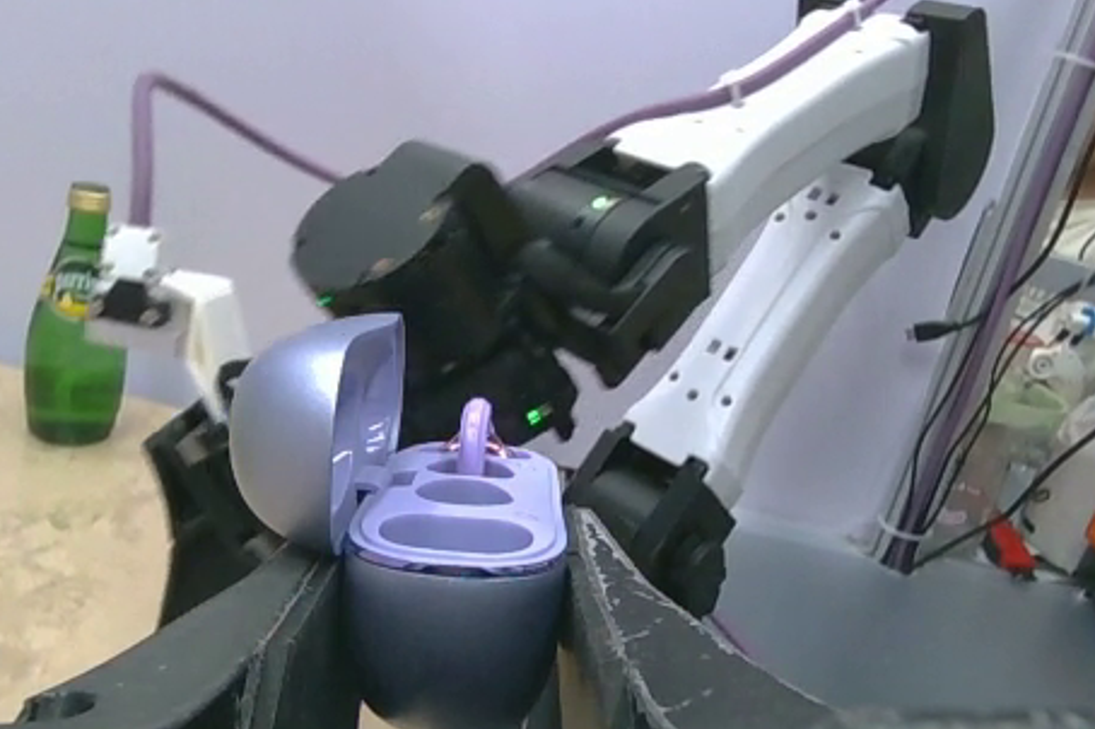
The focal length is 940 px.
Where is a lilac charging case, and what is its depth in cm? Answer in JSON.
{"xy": [447, 532], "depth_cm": 11.7}
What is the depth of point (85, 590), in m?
0.536
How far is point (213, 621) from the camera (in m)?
0.097
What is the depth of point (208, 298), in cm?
34.9
